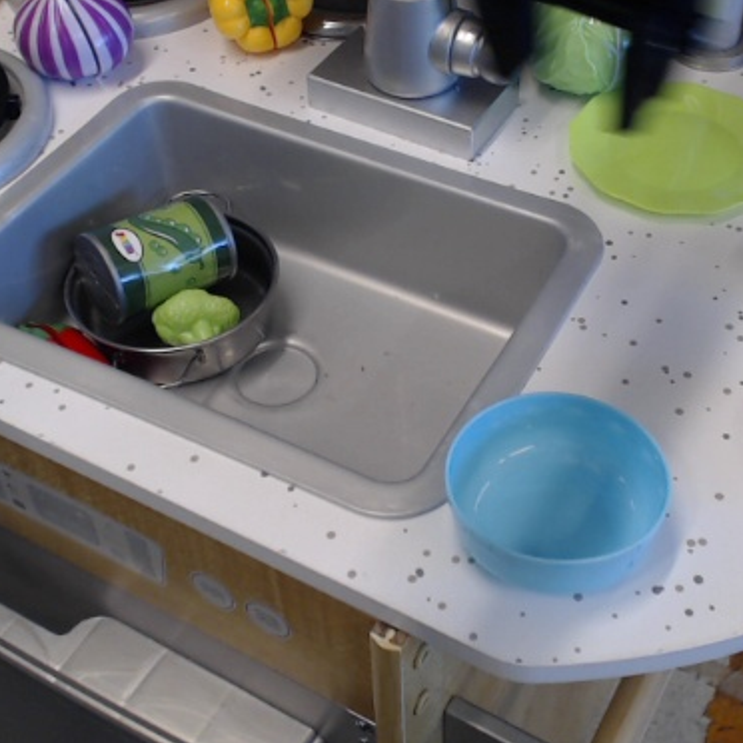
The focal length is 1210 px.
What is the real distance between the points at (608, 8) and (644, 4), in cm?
1.6
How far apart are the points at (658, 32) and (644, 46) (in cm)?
0.7
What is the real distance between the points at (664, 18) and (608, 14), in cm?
2.5
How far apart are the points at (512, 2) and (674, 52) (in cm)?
6.4
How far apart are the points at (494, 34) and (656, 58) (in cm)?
7.0
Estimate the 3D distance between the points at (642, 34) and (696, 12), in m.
0.018
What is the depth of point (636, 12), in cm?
39.3
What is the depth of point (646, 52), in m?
0.397
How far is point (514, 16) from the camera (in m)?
0.450
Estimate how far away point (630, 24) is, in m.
0.394
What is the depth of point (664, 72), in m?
0.430
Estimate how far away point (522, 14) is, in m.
0.454
